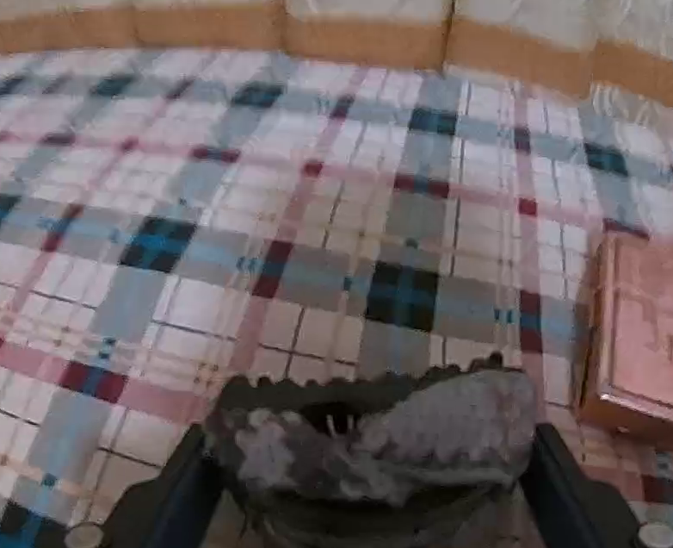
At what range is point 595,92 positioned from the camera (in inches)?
10.56

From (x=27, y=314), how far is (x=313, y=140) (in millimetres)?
132

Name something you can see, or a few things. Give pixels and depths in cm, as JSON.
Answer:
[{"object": "grey shell", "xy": [378, 441], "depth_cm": 9.2}, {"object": "plaid cloth", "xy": [42, 312], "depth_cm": 15.2}, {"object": "pink box", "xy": [652, 346], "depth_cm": 13.2}]

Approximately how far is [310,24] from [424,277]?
0.168 meters

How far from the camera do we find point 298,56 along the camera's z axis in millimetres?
274

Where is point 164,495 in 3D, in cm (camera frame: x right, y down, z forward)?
(-3.2, 4.0, 8.7)

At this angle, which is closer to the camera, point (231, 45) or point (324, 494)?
point (324, 494)

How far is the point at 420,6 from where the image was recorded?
24.0 centimetres

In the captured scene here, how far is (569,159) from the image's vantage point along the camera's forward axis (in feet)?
0.721

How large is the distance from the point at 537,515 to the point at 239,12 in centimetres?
27.6

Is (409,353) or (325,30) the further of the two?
(325,30)

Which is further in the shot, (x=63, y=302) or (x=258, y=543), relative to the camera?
(x=63, y=302)

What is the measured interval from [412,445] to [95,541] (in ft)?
0.193

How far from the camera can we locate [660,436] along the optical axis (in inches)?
4.81

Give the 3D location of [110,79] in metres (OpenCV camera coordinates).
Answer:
(-0.126, -0.108, 0.259)

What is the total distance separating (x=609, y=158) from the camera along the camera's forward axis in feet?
0.734

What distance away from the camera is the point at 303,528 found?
0.089 m

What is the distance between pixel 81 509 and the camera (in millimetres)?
113
